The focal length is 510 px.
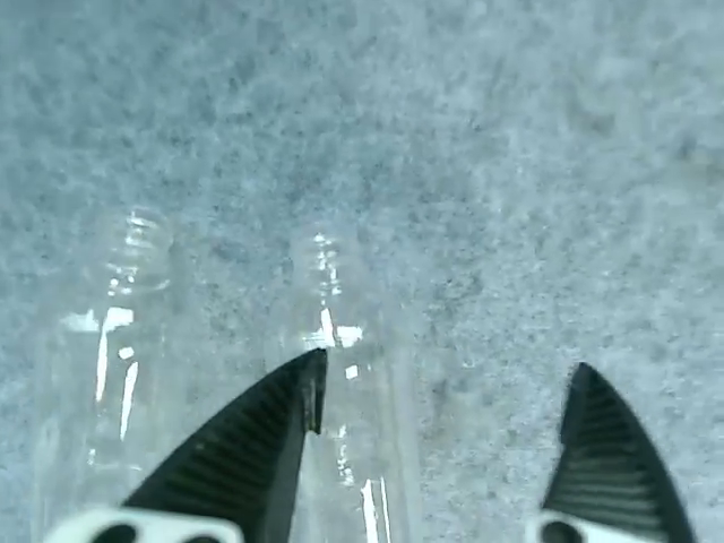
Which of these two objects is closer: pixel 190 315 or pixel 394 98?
pixel 394 98

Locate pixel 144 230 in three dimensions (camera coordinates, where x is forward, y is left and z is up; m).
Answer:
(0.155, 0.070, 0.013)

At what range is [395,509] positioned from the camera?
0.655 ft

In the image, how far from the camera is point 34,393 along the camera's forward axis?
18.2 centimetres

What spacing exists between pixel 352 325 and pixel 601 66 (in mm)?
102

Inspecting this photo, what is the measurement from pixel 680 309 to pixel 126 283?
0.571 feet

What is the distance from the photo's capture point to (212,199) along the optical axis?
150 millimetres

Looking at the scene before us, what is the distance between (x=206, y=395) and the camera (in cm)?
18.0

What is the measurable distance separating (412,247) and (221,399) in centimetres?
8.8

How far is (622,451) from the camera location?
0.091 metres

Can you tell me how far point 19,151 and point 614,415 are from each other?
0.168m

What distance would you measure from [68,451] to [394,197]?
158mm

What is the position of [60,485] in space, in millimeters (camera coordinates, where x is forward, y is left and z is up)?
(201, 124, -84)

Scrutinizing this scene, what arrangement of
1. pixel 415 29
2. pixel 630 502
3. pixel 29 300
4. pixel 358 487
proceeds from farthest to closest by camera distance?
1. pixel 358 487
2. pixel 29 300
3. pixel 415 29
4. pixel 630 502

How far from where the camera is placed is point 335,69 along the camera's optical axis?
0.442 ft

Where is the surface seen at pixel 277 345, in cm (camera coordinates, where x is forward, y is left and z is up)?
(17.1, 3.3, -2.5)

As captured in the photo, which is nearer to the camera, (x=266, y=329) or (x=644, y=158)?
(x=644, y=158)

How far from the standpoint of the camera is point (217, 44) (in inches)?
5.24

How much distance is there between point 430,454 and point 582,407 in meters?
0.094

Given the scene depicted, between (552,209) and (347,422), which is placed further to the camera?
(347,422)

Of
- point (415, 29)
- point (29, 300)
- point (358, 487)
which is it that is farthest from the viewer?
point (358, 487)

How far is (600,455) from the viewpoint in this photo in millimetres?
91

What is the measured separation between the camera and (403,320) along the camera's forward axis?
165 millimetres
